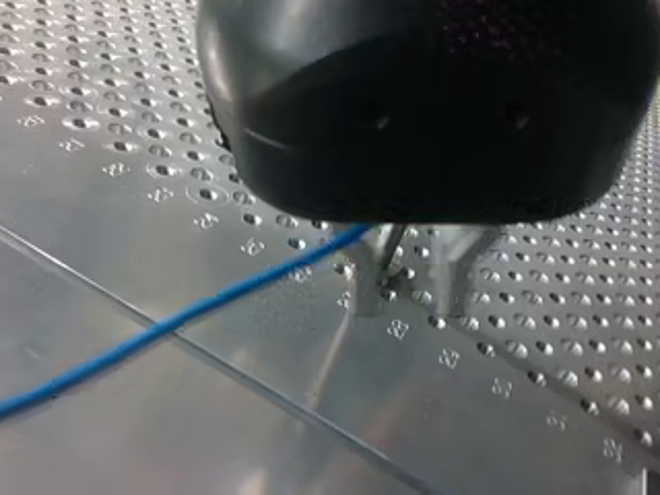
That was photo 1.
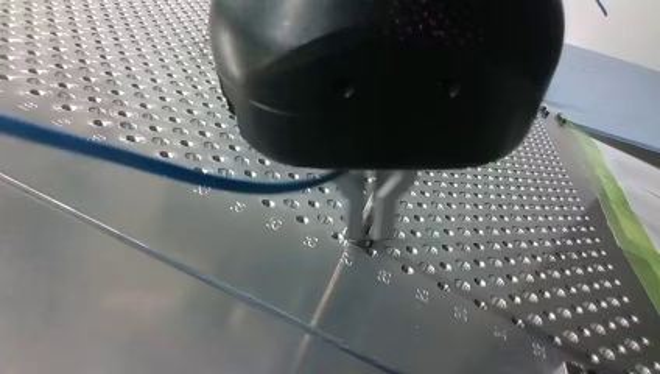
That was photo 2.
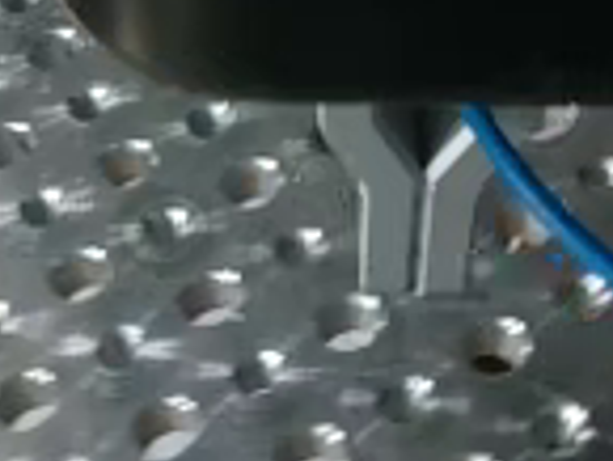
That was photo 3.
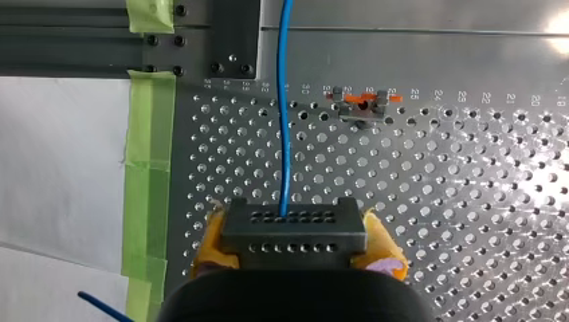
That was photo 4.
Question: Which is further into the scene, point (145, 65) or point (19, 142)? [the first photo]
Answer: point (145, 65)

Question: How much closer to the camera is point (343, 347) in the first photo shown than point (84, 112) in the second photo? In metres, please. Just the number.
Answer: 0.058

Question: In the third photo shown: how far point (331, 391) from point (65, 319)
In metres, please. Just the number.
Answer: 0.039

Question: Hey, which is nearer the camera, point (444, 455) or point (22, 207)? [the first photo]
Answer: point (444, 455)

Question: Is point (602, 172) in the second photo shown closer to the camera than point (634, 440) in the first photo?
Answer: no

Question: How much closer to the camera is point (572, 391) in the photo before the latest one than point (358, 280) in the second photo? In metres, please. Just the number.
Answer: 0.053

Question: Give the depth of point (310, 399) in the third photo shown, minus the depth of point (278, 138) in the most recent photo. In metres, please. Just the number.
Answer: -0.225

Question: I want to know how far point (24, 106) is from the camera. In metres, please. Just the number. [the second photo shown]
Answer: 0.240

